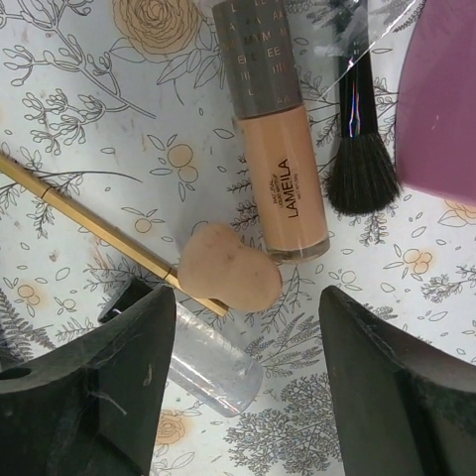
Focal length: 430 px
Q1. Which side of the image has the thin gold-handled brush at pixel (76,212) in it, left or right?
A1. left

Q2. If you trim the photo inward from its right edge, which gets cut off first, the thin gold-handled brush at pixel (76,212) or the black brush at pixel (363,182)?
A2. the black brush

